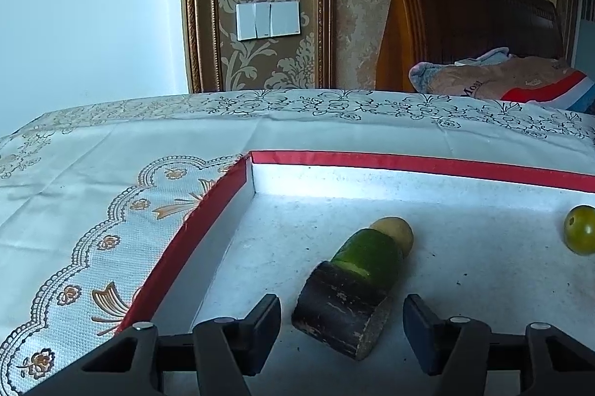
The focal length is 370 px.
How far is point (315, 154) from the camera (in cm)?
26.1
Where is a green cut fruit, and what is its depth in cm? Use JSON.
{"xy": [371, 256], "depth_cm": 17.4}
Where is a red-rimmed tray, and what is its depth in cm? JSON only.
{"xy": [445, 169], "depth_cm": 25.9}
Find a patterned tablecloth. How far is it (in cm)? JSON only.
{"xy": [75, 206], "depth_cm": 25.9}
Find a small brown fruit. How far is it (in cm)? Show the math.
Position in the image: (396, 231)
Endpoints: (381, 218), (412, 246)
Apparent size = √((412 − 381)² + (246 − 218)²) = 42 px
Physical size ≈ 2.3 cm
Depth = focal length × physical size ÷ apparent size = 370 × 2.3 ÷ 42 = 20.3 cm
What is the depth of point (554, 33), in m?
1.98
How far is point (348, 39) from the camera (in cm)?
104.5
